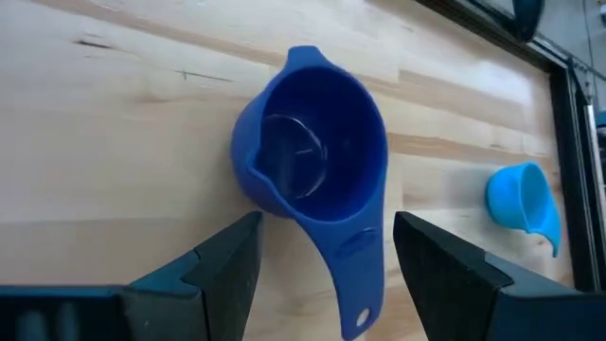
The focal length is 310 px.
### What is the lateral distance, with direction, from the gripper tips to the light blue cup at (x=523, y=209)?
right: 7.3 in

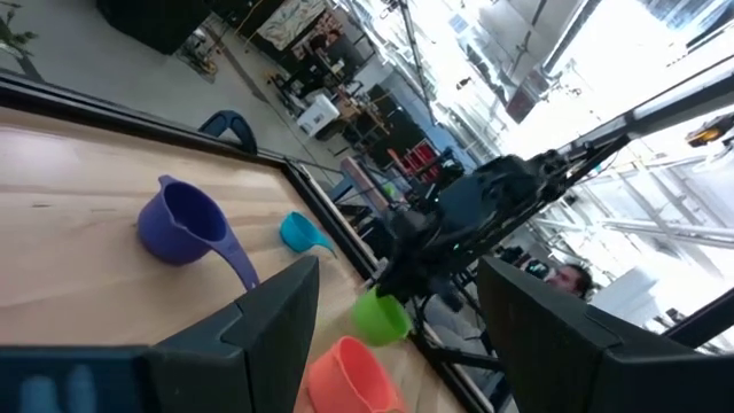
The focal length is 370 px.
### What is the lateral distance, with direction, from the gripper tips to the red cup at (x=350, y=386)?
left: 1.1 in

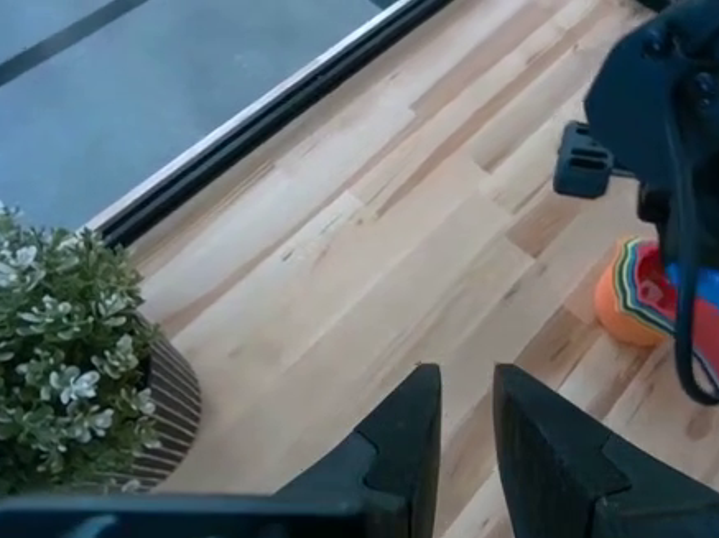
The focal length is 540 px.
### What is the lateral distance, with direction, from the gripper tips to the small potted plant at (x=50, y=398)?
left: 7.1 in

